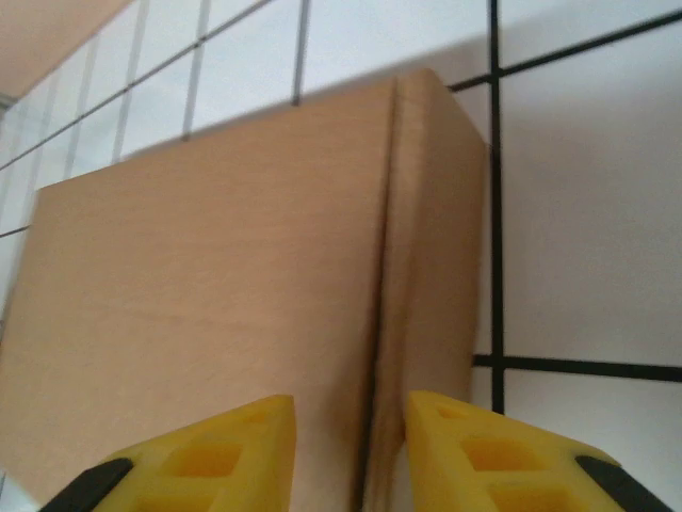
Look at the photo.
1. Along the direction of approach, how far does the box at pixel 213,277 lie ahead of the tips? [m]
about 0.057 metres
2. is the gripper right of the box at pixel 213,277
yes
